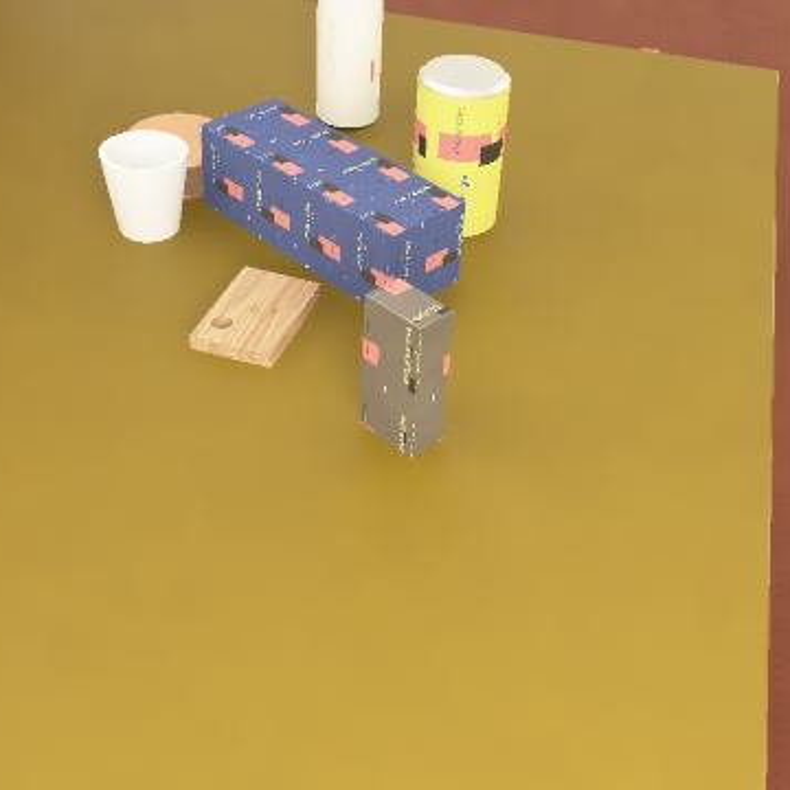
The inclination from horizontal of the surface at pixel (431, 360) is 90 degrees.
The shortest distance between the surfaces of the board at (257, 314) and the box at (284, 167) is 1.6 cm.
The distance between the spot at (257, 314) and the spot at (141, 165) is 17.3 cm.
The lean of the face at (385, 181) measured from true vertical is 90 degrees.
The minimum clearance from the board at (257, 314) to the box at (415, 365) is 7.8 cm.
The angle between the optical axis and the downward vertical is 51 degrees.
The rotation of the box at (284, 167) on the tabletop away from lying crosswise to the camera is 46 degrees.
